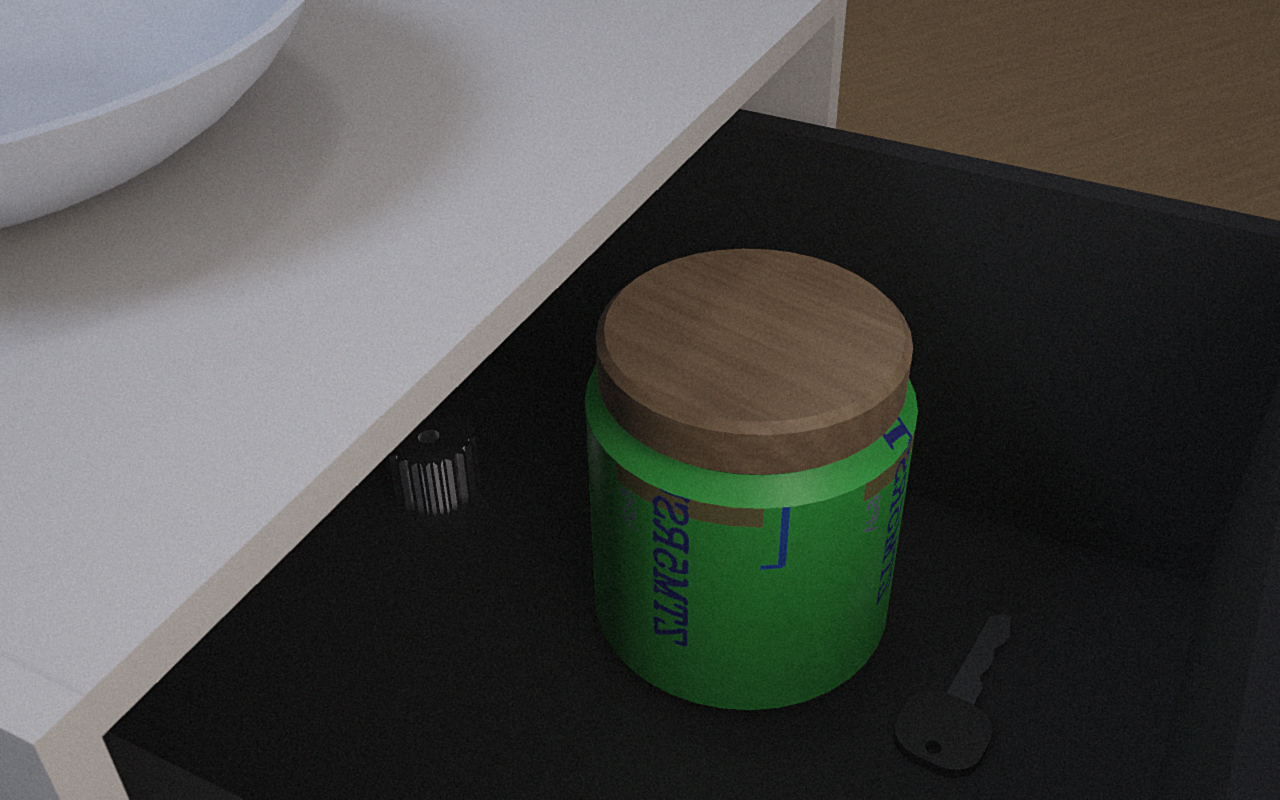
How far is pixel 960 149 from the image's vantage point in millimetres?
2226

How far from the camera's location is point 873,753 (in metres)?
0.32

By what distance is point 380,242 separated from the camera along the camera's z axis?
0.23m

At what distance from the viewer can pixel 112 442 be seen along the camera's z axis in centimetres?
18.8

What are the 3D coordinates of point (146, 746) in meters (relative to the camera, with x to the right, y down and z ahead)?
(-0.123, 0.086, 0.322)

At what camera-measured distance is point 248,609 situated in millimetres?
358

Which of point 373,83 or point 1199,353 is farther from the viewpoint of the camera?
point 1199,353

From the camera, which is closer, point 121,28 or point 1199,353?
point 121,28

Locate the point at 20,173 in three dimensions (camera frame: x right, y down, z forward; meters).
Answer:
(-0.096, -0.035, 0.200)

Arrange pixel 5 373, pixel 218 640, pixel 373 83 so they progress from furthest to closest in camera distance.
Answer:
pixel 218 640
pixel 373 83
pixel 5 373

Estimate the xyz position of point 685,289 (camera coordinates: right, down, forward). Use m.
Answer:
(0.011, -0.027, 0.310)

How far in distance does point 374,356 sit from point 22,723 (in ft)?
0.25

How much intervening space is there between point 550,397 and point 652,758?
0.15 meters

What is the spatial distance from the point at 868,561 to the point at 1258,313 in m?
0.11

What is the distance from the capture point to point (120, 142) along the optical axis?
20.9cm

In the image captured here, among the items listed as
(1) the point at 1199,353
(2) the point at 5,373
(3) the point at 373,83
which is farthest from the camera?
(1) the point at 1199,353

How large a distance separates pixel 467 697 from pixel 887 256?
0.527 ft

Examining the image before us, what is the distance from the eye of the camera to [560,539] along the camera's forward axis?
0.38 meters

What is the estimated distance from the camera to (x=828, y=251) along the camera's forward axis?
355mm

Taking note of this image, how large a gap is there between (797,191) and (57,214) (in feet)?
0.61

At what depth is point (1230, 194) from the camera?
2091mm

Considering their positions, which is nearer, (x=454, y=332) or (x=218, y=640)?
(x=454, y=332)

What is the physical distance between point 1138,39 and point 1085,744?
2.56 metres
